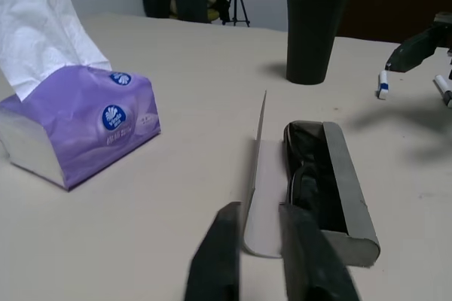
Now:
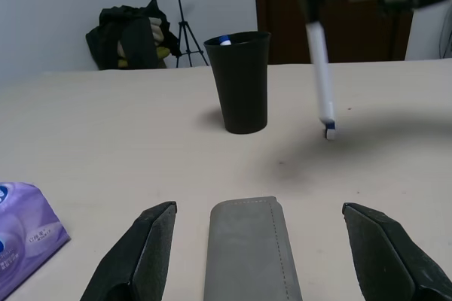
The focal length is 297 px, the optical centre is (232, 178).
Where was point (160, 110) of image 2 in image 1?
[224, 57]
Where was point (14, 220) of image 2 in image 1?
[134, 101]
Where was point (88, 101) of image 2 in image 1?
[154, 40]
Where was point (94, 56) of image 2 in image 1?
[145, 6]
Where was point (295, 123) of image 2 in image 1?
[351, 83]
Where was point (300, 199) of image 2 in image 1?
[354, 134]
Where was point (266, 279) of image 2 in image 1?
[333, 166]
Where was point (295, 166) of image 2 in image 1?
[350, 113]
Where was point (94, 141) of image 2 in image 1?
[166, 71]
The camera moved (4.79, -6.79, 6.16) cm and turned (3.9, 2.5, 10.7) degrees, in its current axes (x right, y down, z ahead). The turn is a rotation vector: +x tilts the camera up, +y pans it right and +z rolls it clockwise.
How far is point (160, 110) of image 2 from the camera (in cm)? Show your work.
Same point in image 1: (224, 57)
Lens distortion: small
Corrected for the turn = (224, 57) rotated by (-3.9, -2.5, -10.7) degrees = (191, 84)
Disparity in x = 191 - 160 = 31 px
Pixels from centre = 191 - 232 = -41 px
Depth = (focal length × move right - pixels from centre × move ahead) / disparity = (297 × 4.79 - (-41) × 6.16) / 31 = (1422.63 - (-252.56)) / 31 = 1675.19 / 31 = 54.0 cm
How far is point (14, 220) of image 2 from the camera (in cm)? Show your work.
Same point in image 1: (134, 101)
Lens distortion: small
Corrected for the turn = (134, 101) rotated by (-3.9, -2.5, -10.7) degrees = (110, 142)
Disparity in x = 110 - 14 = 96 px
Pixels from centre = 110 - 232 = -122 px
Depth = (focal length × move right - pixels from centre × move ahead) / disparity = (297 × 4.79 - (-122) × 6.16) / 96 = (1422.63 - (-751.52)) / 96 = 2174.15 / 96 = 22.6 cm
